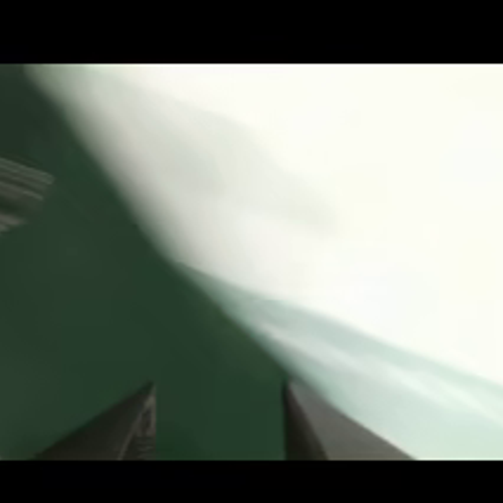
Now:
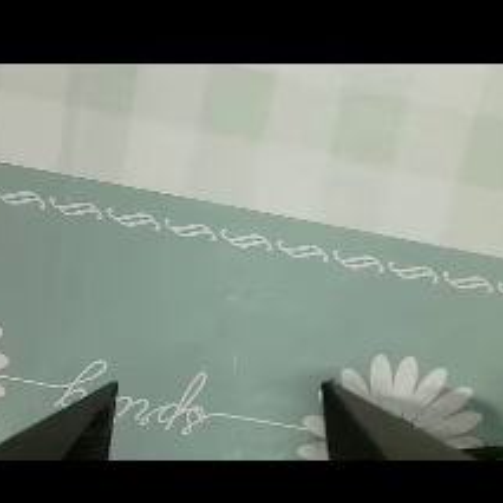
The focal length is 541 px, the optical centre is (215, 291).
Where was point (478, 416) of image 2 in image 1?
out of view
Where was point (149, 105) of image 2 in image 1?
[352, 224]
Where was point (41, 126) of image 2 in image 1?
[221, 228]
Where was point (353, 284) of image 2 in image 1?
out of view
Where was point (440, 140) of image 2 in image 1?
out of view
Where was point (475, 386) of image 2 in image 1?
out of view
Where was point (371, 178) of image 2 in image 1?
out of view
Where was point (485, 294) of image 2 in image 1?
out of view
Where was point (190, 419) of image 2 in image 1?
out of view
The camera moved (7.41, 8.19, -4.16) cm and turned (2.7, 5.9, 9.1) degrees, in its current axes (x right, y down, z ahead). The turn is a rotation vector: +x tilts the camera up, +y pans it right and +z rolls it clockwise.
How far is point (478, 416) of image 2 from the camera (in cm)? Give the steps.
Match in image 1: out of view, so can't triangulate
Depth ~ 35.9 cm
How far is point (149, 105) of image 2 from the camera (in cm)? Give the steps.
Match in image 1: (352, 224)
Lens distortion: small
Without the rotation = (352, 224) rotated by (-2.7, -5.9, -9.1) degrees = (284, 235)
Disparity in x = 284 - 149 = 135 px
Pixels from centre = 284 - 215 = 69 px
Depth = (focal length * move right - pixels from centre * move ahead) / disparity = (541 * 7.41 - 69 * (-4.16)) / 135 = (4008.81 - (-287.04)) / 135 = 4295.85 / 135 = 31.8 cm
